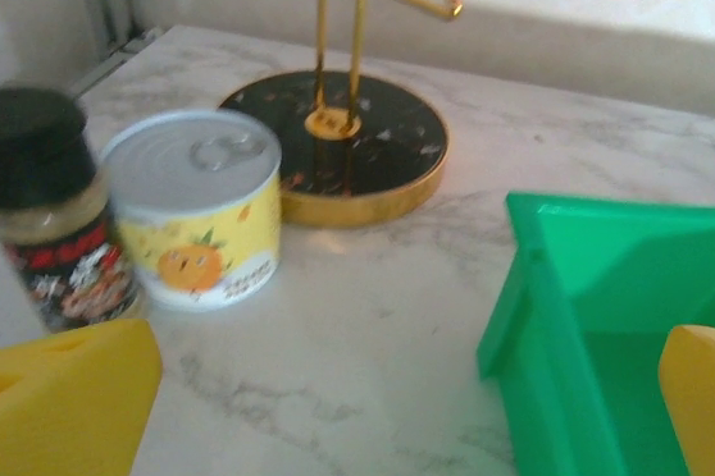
**Question:** Tell me whether the jaws would still fall short of the green bin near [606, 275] once pushed 7 in along their axis.
**Answer:** No.

**Question:** Give the lateral move that would center the gripper on the yellow container near [194, 173].
**Answer:** Approximately 3.7 in to the left.

**Question:** State whether the green bin appears left or right of the gripper.
**Answer:** I'm going with right.

**Question:** If I'm looking through this camera, how far away is the yellow container near [194, 173]?
**Answer:** I'd estimate 8.4 in.

